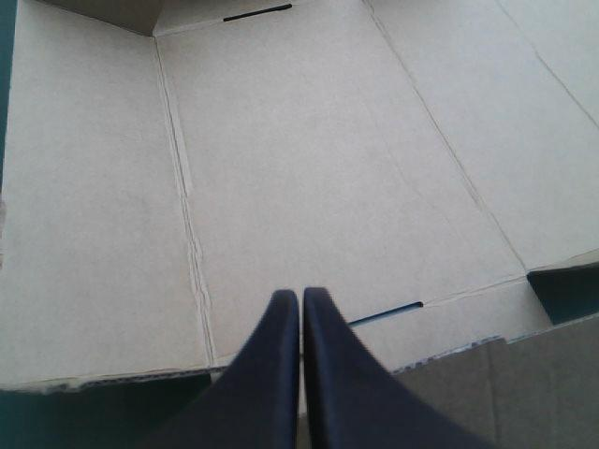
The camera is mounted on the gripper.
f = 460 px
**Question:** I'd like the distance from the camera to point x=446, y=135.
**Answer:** 12.6 in

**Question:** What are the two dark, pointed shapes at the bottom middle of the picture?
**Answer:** They appear to be the fingers of the gripper.

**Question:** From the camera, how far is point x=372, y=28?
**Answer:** 15.0 in

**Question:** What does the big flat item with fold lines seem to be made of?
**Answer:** It seems to be made of cardboard.

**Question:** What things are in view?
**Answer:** An unfolded cardboard box and dark gripper fingers.

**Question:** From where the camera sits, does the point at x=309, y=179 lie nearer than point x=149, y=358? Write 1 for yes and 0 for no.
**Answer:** 0

